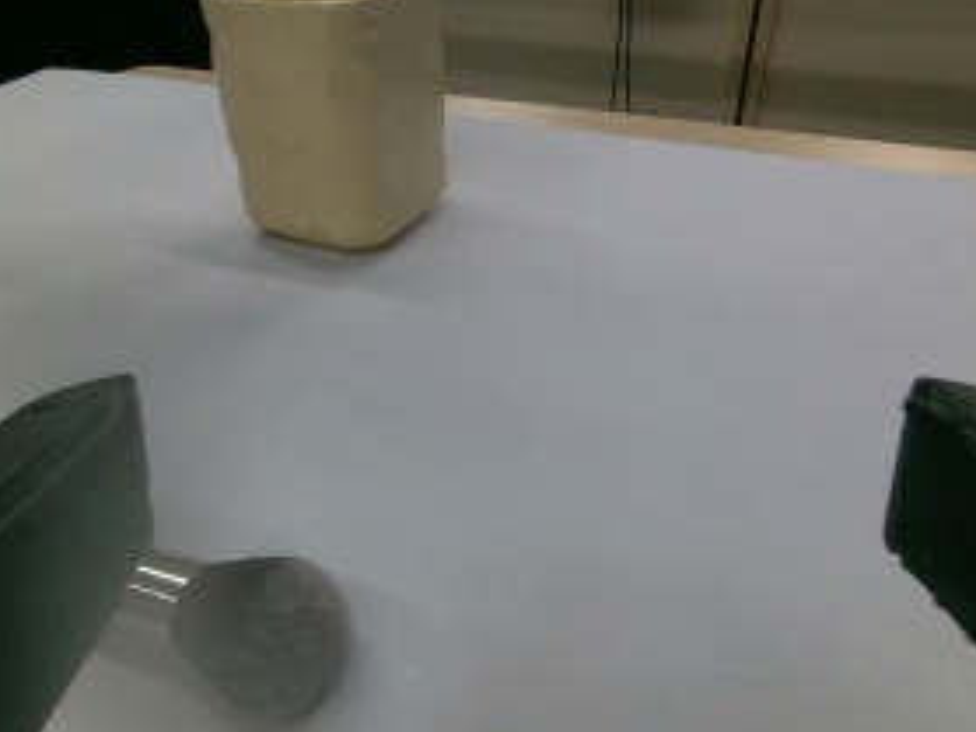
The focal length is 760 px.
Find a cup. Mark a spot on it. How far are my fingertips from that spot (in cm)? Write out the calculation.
Where the fingertips would meet: at (506, 393), depth ≈ 11.2 cm
Cup: at (330, 96), depth ≈ 29.9 cm
Ahead = object depth − fingertip depth = 29.9 − 11.2 = 18.7 cm
Right of the fingertips ≈ -5.4 cm
Down from the fingertips ≈ -10.6 cm
Total distance = √(ahead² + right² + down²) = √(18.7² + (-5.4)² + (-10.6)²) = 22.2 cm
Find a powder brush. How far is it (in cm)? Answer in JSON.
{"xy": [246, 628], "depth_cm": 15.9}
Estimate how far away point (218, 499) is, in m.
0.23
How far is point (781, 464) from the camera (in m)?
0.23
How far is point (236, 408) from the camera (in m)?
0.26
